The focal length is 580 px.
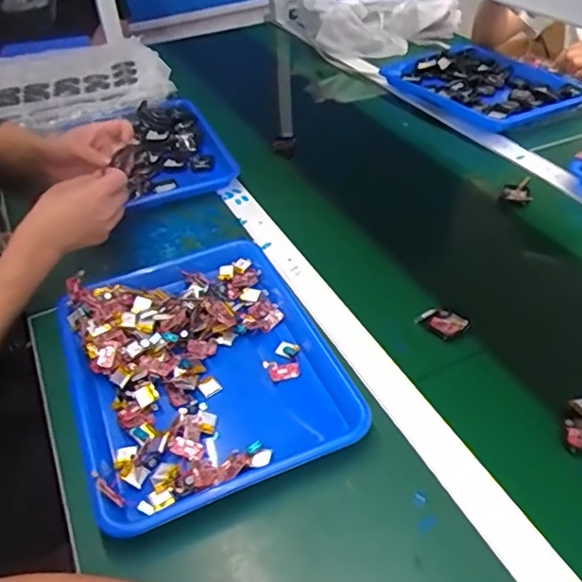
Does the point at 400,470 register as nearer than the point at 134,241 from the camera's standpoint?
Yes

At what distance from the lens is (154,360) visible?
59.0 centimetres

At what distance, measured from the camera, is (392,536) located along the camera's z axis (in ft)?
1.50

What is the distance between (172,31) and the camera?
1.81 metres

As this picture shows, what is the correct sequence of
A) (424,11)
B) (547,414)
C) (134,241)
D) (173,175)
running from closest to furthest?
(547,414) < (134,241) < (173,175) < (424,11)

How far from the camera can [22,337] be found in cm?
79.2

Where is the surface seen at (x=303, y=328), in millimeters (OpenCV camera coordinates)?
(14, 41, 633)

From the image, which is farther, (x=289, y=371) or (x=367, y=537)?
(x=289, y=371)

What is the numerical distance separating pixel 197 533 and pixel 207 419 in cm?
10.4

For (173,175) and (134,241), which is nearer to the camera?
(134,241)

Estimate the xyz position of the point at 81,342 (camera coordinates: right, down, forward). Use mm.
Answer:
(-222, 55, 615)

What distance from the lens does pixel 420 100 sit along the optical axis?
3.468 ft

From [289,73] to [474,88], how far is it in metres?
0.63

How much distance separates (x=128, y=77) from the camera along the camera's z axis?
3.536 ft

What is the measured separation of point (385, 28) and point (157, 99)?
1.696 ft

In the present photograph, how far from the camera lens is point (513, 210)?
817 millimetres

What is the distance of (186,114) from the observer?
1.04 m

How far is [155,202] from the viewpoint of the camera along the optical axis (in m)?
0.83

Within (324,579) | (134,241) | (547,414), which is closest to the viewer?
(324,579)

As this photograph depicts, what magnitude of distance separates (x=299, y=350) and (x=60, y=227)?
1.001ft

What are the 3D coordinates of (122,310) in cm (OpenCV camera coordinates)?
(-18.2, 2.1, 62.6)

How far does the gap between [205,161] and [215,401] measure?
1.541 ft

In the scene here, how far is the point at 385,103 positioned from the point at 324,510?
1.21 meters
